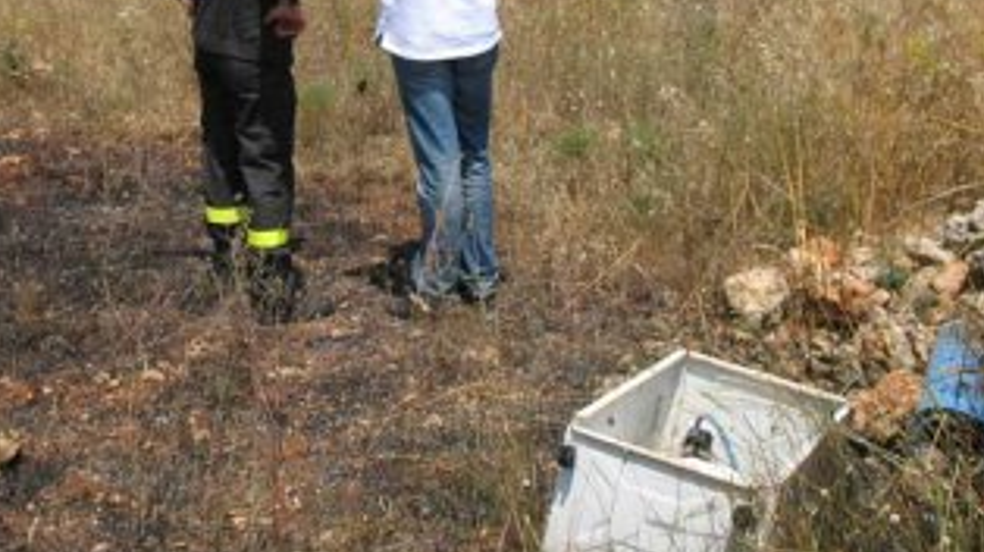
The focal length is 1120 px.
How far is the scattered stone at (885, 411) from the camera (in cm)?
276.8
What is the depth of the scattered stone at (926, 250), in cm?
370.5
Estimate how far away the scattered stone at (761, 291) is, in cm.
367.0
